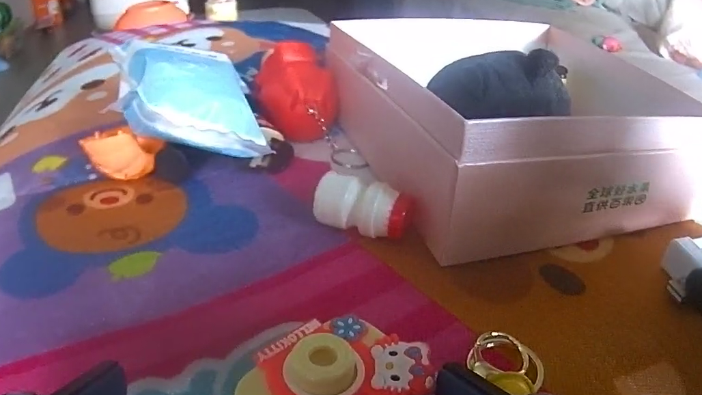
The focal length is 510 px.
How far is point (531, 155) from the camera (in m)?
0.19
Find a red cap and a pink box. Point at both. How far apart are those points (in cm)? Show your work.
Red cap: pixel (403, 206), depth: about 21.9 cm
Pink box: pixel (498, 188), depth: about 19.1 cm
Difference across the image: about 3.4 cm
Depth difference = 21.9 - 19.1 = 2.8 cm
Straight-line distance = sqrt(difference across the image^2 + depth difference^2) = sqrt(3.4^2 + 2.8^2) = 4.4 cm
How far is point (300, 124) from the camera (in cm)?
30.9
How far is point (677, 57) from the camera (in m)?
0.88
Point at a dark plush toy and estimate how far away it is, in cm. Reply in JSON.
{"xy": [502, 83], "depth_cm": 25.0}
